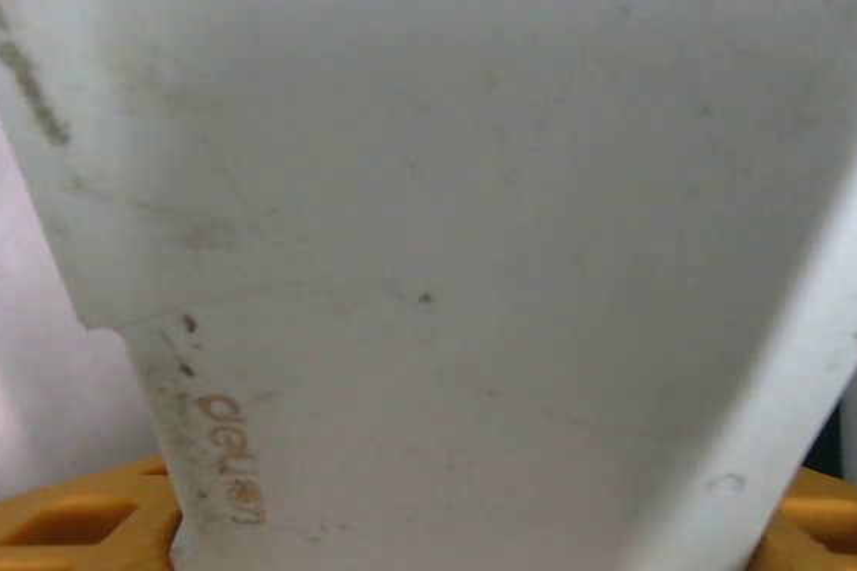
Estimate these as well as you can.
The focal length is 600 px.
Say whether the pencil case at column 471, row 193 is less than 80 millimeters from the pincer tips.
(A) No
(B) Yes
(B) Yes
